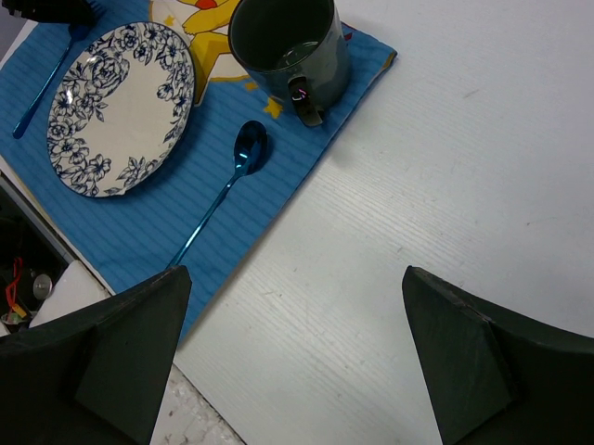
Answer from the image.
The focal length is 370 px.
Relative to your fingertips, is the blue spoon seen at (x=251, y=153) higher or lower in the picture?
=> Higher
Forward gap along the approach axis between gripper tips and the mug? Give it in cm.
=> ~28.2 cm
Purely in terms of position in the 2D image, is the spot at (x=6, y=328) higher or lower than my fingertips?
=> Lower
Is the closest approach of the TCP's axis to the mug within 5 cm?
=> Yes
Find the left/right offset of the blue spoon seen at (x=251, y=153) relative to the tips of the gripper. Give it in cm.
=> 4.1 cm left
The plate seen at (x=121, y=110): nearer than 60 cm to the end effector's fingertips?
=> Yes
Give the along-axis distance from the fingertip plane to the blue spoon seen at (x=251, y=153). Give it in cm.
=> ~19.0 cm
